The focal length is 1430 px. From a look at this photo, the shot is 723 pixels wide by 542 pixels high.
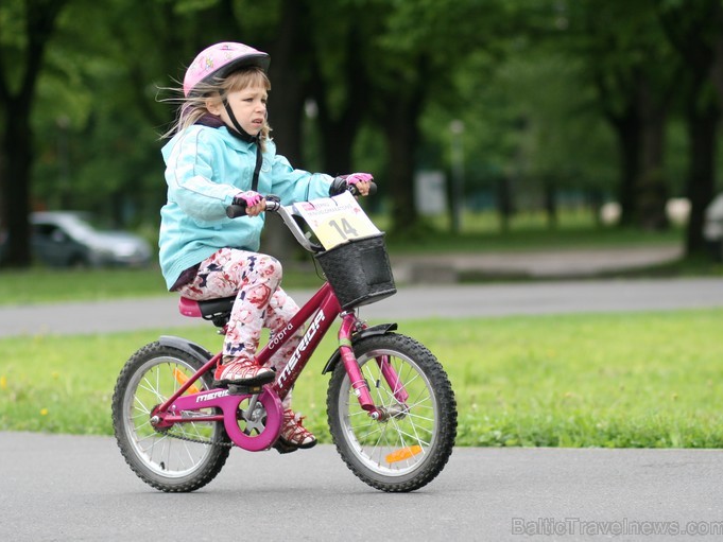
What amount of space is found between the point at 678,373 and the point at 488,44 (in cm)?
2516

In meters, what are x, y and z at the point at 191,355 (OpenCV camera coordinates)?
(-0.75, 0.37, 6.29)

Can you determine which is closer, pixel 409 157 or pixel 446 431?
pixel 446 431

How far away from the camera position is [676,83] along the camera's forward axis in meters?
40.5

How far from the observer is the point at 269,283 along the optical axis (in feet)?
19.4

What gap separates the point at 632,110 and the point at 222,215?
42898 millimetres

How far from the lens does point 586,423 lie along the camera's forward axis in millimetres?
7632

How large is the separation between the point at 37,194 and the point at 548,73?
35.0 m

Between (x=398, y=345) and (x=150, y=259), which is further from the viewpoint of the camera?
(x=150, y=259)

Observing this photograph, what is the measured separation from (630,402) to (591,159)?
51.6 metres

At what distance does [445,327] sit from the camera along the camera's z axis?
14682 millimetres

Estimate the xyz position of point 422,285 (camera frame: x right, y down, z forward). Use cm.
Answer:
(96, 23, 2263)

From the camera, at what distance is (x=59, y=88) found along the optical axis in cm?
4772

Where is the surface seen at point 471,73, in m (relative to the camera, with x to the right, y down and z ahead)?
(3.47, -6.20, 45.01)

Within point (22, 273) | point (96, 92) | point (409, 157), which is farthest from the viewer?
point (96, 92)

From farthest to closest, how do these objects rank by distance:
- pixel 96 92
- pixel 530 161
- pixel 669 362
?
pixel 530 161 > pixel 96 92 > pixel 669 362

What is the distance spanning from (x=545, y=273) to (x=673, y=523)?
22.3 meters

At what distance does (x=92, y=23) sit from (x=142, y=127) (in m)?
33.2

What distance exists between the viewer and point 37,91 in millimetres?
47129

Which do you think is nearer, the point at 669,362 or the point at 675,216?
the point at 669,362

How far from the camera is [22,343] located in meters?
13.9

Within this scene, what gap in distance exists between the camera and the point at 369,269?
569 cm

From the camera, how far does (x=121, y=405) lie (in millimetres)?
6489
